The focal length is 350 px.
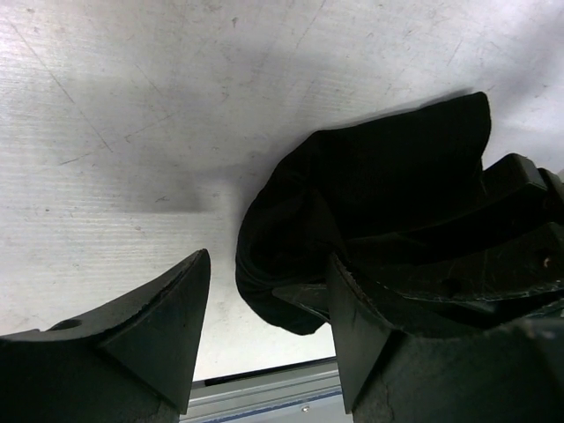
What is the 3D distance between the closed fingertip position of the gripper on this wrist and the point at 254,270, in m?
0.01

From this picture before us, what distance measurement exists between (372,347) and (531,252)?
0.290 feet

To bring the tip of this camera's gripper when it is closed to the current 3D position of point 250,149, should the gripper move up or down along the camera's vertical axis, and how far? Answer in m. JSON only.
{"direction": "up", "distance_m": 0.046}

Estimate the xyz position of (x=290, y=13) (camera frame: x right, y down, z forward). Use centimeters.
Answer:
(0.4, -7.1, 12.1)

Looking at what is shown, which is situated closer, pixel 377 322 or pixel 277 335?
pixel 377 322

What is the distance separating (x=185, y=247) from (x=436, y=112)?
14.2 cm

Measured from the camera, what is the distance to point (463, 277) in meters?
0.14

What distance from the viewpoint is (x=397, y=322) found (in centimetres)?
7.3

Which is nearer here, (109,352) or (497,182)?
(109,352)

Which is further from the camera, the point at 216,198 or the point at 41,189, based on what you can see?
the point at 216,198

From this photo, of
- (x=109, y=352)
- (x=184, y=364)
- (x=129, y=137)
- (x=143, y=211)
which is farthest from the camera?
(x=143, y=211)

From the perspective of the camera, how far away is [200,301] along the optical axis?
0.13 m

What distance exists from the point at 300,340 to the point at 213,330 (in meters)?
0.09

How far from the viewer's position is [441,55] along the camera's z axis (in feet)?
0.49

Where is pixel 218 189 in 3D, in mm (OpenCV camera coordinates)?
(-29, -12, 162)

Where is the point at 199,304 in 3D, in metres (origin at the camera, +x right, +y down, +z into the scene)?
(-0.030, 0.033, 0.129)

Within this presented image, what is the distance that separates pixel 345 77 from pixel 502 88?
92 mm

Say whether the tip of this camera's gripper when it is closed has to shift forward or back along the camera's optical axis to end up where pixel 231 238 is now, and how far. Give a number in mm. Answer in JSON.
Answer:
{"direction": "forward", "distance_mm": 37}

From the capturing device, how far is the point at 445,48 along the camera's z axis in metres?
0.15

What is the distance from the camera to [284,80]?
0.448 ft

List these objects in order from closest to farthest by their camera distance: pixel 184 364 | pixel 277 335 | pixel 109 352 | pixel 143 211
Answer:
pixel 109 352 → pixel 184 364 → pixel 143 211 → pixel 277 335

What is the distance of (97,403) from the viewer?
0.06 m

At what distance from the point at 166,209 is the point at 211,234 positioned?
0.096ft

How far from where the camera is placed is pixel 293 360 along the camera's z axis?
1.041 ft

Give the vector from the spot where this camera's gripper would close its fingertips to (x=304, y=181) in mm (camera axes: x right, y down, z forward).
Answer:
(16, -32, 10)

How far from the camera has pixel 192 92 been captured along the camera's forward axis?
0.422ft
